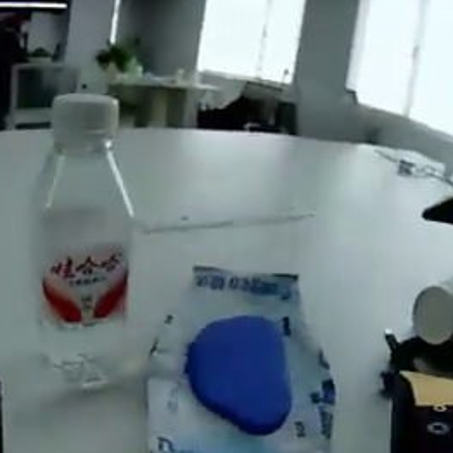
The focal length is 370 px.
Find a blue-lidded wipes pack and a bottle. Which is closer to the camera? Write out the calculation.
Blue-lidded wipes pack: pixel (232, 434), depth ≈ 19.3 cm
Bottle: pixel (83, 218), depth ≈ 16.8 cm
Compare the depths: 16.8 < 19.3
Closer to the camera: bottle
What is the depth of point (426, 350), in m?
0.279
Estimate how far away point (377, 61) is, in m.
2.389
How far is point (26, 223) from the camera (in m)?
0.412
